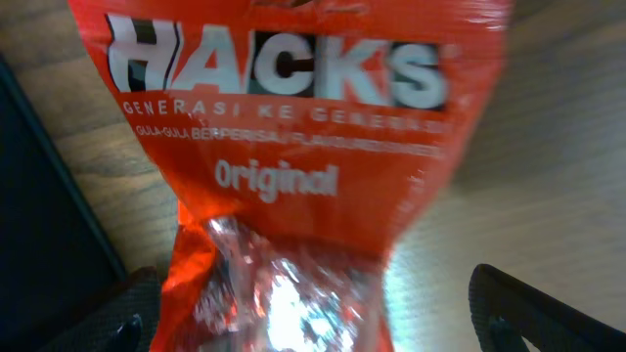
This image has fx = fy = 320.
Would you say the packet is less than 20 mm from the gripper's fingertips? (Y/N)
N.
